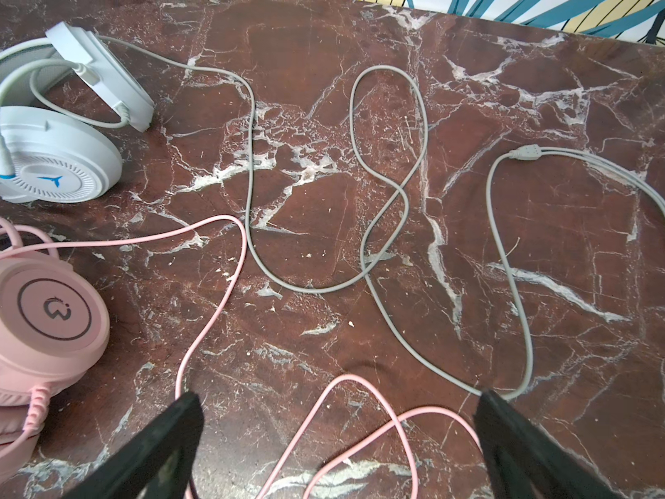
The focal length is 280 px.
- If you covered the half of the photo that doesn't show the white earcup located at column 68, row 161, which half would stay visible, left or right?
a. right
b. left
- b
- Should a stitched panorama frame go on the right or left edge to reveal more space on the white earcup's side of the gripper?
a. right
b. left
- b
